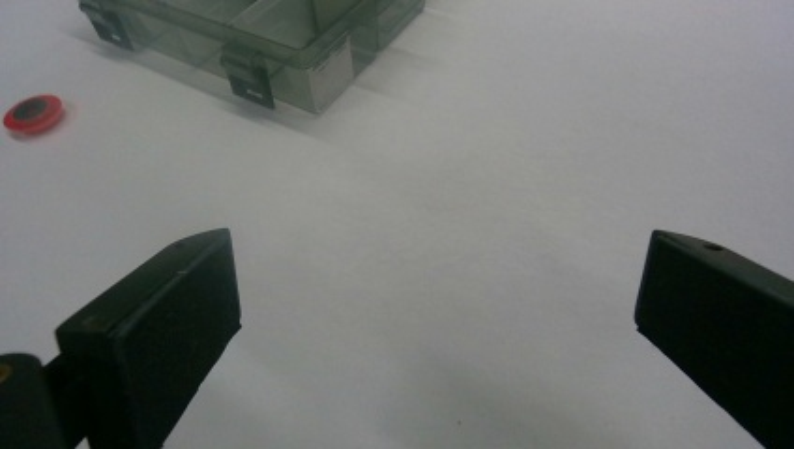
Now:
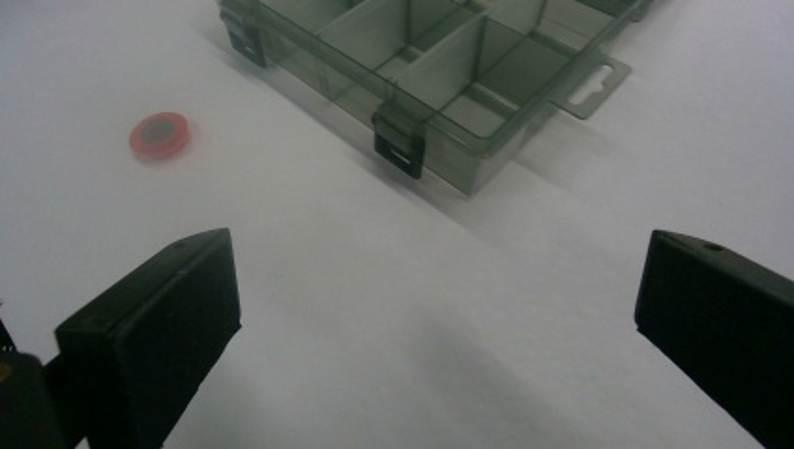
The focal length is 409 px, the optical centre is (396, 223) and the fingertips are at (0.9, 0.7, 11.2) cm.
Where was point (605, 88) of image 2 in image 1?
[403, 9]
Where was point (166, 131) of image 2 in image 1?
[40, 109]
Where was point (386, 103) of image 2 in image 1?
[227, 44]
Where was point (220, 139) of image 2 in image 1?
[95, 111]
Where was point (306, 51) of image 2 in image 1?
[158, 19]
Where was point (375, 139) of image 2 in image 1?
[231, 84]
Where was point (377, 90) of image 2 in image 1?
[218, 35]
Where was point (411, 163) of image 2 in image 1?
[263, 97]
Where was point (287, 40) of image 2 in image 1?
[141, 14]
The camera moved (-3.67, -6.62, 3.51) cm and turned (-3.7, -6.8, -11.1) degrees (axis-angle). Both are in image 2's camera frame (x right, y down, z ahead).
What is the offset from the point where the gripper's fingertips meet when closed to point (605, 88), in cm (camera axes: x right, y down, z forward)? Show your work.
Same point in image 1: (403, 9)
Lens distortion: small
Without the rotation = (403, 9) rotated by (3.7, 6.8, 11.1) degrees = (499, -19)
Parallax in y = -19 − 88 = -107 px
Pixels from centre = -19 − 223 = -242 px
Depth = (focal length × move down − pixels from centre × move ahead) / parallax = (409 × (-6.62) − (-242) × 3.51) / (-107) = (-2707.58 − (-849.42)) / (-107) = -1858.16 / (-107) = 17.4 cm
Right of the camera = (x − centre x) × depth / focal length = (605 − 396) × 17.4 / 409 = 8.9 cm
Down from the camera = (y − centre y) × depth / focal length = (88 − 223) × 17.4 / 409 = -5.7 cm
Offset = (right, down, depth) − fingertips = (8.9, -5.7, 17.4) − (0.9, 0.7, 11.2) = (8.0, -6.4, 6.2) cm
Would closing now pinch that exact spot? no
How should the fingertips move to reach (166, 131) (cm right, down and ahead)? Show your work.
Same point in image 1: (40, 109)
Lens distortion: small
Without the rotation = (40, 109) rotated by (3.7, 6.8, 11.1) degrees = (138, 33)
Parallax in y = 33 − 131 = -98 px
Pixels from centre = 33 − 223 = -190 px
Depth = (focal length × move down − pixels from centre × move ahead) / parallax = (409 × (-6.62) − (-190) × 3.51) / (-98) = (-2707.58 − (-666.9)) / (-98) = -2040.68 / (-98) = 20.8 cm
Right of the camera ≈ -11.8 cm
Down from the camera ≈ -4.8 cm
Offset = (right, down, depth) − fingertips = (-11.8, -4.8, 20.8) − (0.9, 0.7, 11.2) = (-12.7, -5.5, 9.6) cm
Would closing now pinch that exact spot? no
